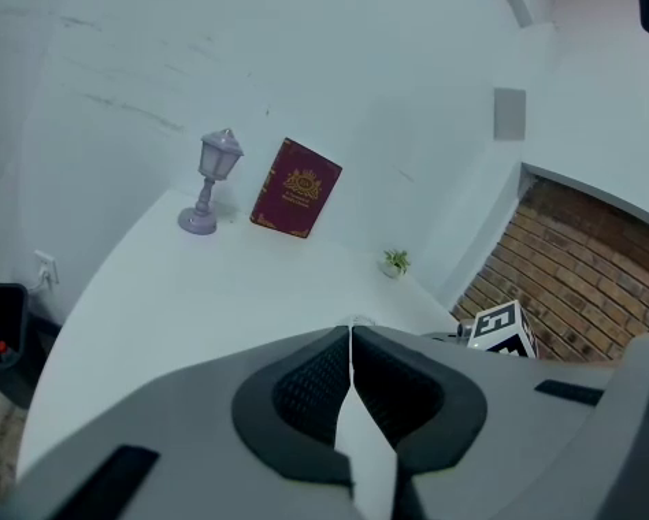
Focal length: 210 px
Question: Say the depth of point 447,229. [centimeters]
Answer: Somewhere near 80.5 cm.

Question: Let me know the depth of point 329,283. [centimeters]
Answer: That's 43.7 cm.

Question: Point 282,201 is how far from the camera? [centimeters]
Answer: Around 49.3 cm.

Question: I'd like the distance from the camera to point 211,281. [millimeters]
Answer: Its depth is about 287 mm.

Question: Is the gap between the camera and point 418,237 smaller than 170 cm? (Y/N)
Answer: Y

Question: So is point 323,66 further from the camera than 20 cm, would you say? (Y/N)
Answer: Y

